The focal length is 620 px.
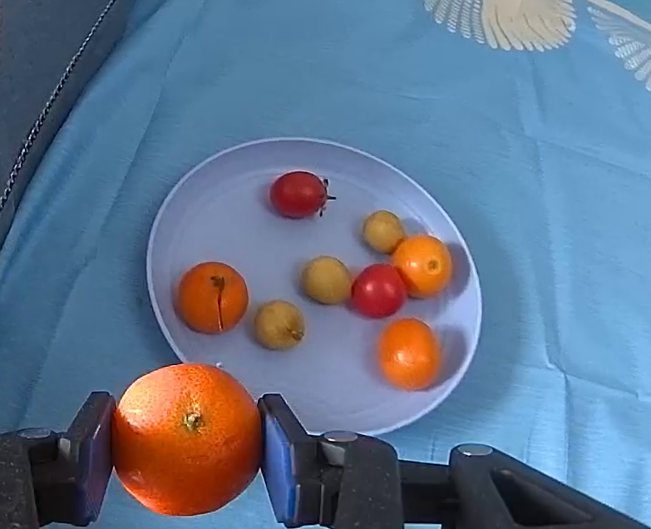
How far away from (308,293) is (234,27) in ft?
0.78

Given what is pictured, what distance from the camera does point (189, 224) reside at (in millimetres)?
345

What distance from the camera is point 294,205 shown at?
36.2 cm

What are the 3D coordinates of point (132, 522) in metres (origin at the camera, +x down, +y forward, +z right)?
(0.123, 0.265, -0.087)

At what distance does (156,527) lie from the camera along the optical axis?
266mm

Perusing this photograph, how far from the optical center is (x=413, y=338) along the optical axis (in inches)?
12.67

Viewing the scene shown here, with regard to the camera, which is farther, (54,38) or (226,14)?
(226,14)

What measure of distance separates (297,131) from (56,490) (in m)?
0.36

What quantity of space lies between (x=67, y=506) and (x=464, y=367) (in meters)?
0.27

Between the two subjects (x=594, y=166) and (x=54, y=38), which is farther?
(x=594, y=166)

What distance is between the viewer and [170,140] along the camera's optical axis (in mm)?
393

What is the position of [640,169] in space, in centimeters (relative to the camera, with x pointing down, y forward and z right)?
(-8.2, 50.2, 28.8)

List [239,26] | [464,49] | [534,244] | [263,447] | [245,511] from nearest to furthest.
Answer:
[263,447], [245,511], [534,244], [239,26], [464,49]

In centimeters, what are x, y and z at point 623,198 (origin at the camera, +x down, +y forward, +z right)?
(-5.3, 47.6, 25.3)

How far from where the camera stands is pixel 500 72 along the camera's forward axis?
516mm

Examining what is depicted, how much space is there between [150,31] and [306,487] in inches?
15.91

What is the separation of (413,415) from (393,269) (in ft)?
0.27

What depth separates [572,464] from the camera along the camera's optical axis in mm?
337

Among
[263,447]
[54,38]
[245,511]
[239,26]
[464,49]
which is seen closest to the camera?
[263,447]

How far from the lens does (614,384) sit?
1.232ft

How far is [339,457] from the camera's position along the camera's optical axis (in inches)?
4.00

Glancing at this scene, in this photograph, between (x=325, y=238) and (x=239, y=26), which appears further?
(x=239, y=26)

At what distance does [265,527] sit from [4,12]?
290 mm
